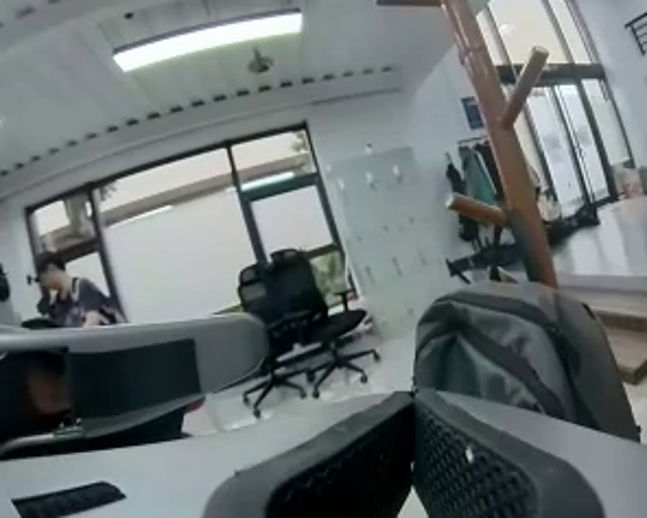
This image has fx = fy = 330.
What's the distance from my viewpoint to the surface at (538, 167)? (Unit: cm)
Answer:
401.1 cm
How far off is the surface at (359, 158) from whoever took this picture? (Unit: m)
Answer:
3.196 m
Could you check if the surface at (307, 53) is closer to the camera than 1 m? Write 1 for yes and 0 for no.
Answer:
0
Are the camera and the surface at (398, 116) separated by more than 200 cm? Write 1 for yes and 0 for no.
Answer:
1
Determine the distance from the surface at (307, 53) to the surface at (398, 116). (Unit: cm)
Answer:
138.9 cm
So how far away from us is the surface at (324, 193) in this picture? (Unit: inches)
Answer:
151.5 in
